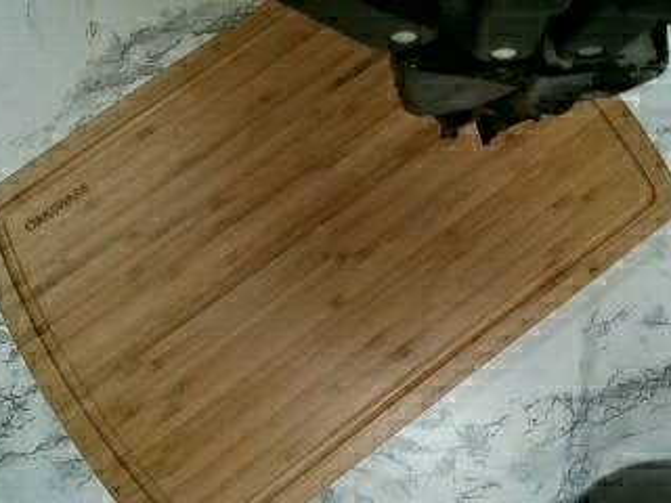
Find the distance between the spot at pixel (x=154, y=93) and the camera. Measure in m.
Approximately 0.46 metres.
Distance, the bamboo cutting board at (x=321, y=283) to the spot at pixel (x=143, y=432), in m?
Approximately 0.15 metres.
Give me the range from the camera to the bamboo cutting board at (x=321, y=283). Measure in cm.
Approximately 42 centimetres.
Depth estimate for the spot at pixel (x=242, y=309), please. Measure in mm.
Approximately 424 millimetres.
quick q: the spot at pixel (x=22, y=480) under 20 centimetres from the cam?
No.
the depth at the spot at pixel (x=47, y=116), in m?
Approximately 0.48 metres.
